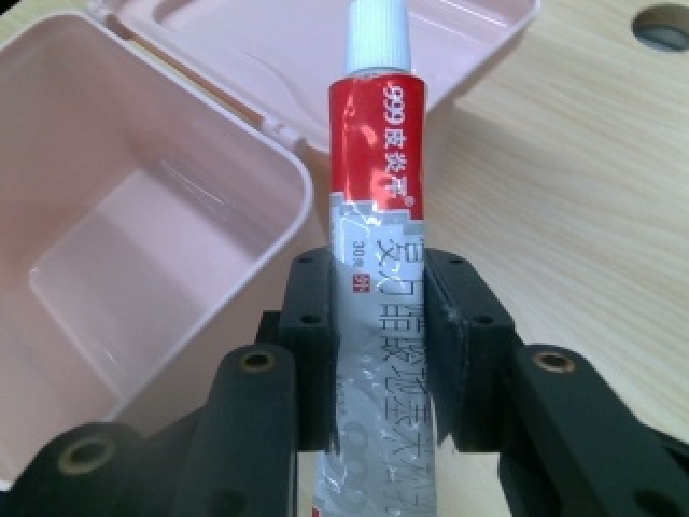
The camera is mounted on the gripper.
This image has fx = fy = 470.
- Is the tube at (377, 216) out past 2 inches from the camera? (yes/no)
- Yes
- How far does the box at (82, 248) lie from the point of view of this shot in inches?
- 13.4 inches
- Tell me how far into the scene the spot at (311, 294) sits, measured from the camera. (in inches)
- 3.4 inches
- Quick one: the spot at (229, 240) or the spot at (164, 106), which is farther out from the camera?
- The spot at (229, 240)
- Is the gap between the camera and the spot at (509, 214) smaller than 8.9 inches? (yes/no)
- No
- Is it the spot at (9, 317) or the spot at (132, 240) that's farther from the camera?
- The spot at (132, 240)
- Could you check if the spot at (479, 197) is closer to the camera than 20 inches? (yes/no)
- Yes
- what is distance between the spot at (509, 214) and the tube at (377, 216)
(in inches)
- 9.4 inches
